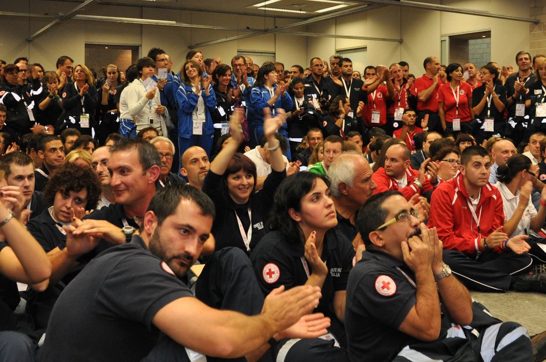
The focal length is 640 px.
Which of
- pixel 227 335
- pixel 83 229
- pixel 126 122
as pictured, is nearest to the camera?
pixel 227 335

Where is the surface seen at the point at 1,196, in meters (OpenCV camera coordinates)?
(-1.23, 0.07, 2.93)

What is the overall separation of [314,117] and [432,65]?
1942mm

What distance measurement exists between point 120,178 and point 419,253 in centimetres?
149

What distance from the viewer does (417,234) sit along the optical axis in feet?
8.95

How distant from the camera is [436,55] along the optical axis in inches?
580

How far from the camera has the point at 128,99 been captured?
8.05 metres

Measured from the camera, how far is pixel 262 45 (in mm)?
17489

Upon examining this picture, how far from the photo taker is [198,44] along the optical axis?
17170 mm

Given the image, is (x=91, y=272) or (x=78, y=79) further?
(x=78, y=79)

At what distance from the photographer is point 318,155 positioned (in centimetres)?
633

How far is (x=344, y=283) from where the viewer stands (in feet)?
10.8

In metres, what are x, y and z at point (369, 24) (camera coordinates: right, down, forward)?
(2.53, -4.09, 16.59)

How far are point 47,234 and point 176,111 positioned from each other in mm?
5109

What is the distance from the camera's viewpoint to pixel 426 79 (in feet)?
30.8

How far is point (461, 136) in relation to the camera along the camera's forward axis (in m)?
6.40

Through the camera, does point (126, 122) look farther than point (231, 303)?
Yes

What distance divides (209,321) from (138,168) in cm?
154

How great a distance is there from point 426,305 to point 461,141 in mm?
4026

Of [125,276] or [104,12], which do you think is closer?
[125,276]

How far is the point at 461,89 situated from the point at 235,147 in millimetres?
6595

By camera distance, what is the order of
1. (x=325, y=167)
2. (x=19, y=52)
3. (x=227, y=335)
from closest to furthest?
1. (x=227, y=335)
2. (x=325, y=167)
3. (x=19, y=52)

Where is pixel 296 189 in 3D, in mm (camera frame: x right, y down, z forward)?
(112, 41, 3104)
